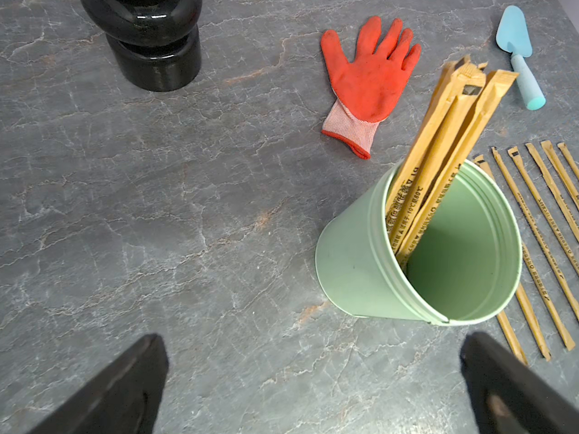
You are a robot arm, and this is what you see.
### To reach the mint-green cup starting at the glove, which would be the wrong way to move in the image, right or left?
Left

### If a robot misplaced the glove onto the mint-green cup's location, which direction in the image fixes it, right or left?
Left

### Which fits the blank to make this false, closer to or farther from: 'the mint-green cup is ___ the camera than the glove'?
Farther from

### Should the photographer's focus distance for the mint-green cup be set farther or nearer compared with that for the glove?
Nearer

